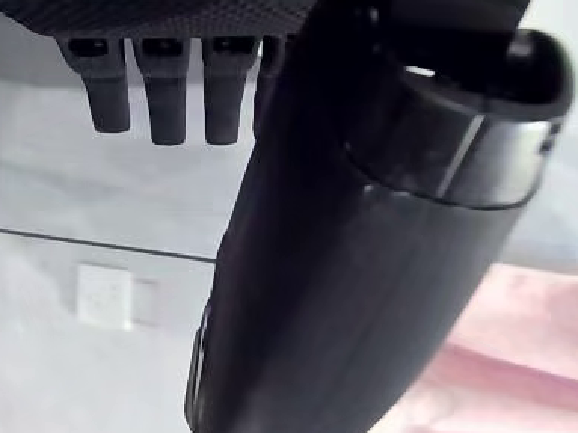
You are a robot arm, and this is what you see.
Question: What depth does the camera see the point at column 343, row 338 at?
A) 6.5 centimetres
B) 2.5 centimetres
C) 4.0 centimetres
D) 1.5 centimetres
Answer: A

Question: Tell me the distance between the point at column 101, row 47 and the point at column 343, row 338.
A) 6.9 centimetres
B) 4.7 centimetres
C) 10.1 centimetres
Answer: C

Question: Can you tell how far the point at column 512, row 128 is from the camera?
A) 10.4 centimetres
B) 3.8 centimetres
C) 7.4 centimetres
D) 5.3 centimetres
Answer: D

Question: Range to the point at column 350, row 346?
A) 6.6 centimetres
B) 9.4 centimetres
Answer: A

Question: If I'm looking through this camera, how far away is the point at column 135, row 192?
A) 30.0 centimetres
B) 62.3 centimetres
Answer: B

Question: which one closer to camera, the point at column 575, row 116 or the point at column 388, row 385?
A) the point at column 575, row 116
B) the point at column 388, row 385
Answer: B

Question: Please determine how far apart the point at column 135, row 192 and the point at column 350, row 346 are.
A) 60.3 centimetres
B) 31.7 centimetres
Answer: A

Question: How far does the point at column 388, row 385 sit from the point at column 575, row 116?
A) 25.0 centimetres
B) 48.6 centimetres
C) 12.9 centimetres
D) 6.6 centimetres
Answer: B

